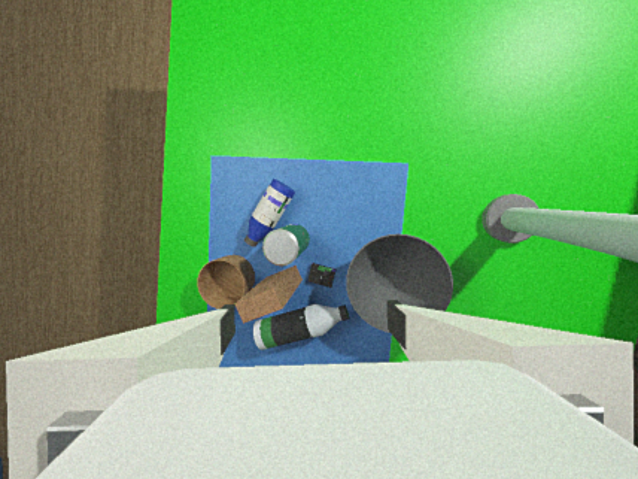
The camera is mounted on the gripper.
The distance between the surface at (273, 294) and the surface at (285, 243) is 8.9 centimeters.
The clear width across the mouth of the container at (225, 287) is 10.3 centimeters.
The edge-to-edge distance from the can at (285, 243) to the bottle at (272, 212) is 1.4 centimeters.
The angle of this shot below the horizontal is 79 deg.
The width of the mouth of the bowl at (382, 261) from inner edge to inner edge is 17.4 centimeters.
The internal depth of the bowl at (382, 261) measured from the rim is 8.6 centimeters.
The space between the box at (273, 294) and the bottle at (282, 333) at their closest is 4.5 centimeters.
